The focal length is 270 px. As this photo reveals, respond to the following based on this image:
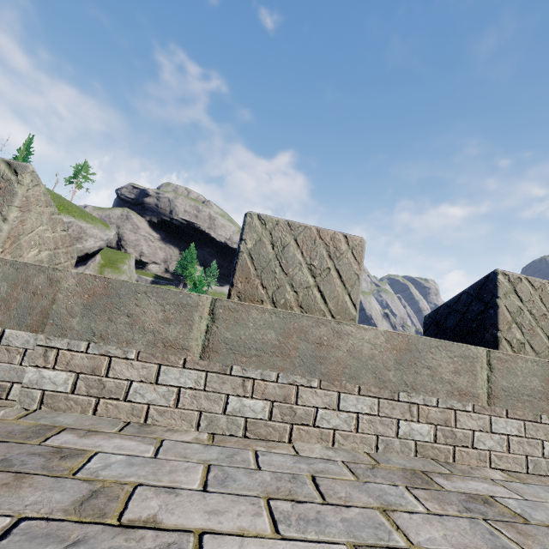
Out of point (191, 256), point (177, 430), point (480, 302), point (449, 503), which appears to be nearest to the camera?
point (449, 503)

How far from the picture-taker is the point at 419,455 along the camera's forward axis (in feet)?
7.86

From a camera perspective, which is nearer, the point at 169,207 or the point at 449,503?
the point at 449,503

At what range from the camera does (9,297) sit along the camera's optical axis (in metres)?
2.12

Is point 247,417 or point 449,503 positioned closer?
point 449,503

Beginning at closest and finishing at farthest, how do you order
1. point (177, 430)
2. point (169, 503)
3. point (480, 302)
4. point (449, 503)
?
1. point (169, 503)
2. point (449, 503)
3. point (177, 430)
4. point (480, 302)

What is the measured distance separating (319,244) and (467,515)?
2.27 metres

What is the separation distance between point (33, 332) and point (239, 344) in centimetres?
158

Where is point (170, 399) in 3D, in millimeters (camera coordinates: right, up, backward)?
(-819, -981, -2158)

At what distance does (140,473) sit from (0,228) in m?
2.59

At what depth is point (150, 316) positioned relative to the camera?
7.36ft

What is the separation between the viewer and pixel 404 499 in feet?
5.35

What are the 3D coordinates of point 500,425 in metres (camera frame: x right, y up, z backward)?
(2.12, -1.41, -2.57)

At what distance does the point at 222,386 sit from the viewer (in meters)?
2.24

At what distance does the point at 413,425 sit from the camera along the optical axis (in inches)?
96.0

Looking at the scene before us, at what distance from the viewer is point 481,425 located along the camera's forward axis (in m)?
2.54

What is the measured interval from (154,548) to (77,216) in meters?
48.4

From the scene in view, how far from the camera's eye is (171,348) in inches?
87.5

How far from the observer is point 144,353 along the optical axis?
2.19 metres

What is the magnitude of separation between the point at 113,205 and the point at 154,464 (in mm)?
93335

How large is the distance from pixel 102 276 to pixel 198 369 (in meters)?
1.09

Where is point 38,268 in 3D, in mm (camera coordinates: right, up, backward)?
(-1887, 45, -2191)

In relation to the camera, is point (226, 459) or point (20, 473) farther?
point (226, 459)
